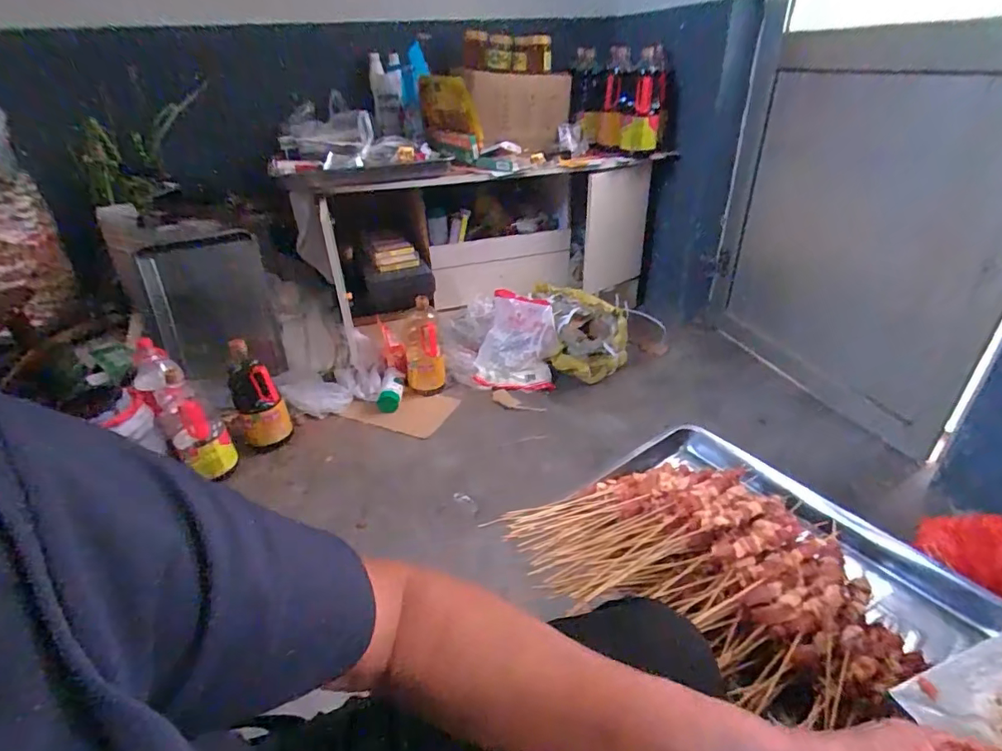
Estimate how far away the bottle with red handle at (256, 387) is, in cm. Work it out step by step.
Edge pixels: (229, 341), (284, 443)
True size ≈ 29.0 cm
Size in pixels = √((284 − 229)² + (443 − 341)²) = 116 px
Focal length ≈ 510 px
Distance from the camera = focal length × true size / size in pixels = 510 × 29.0 / 116 = 127.5 cm
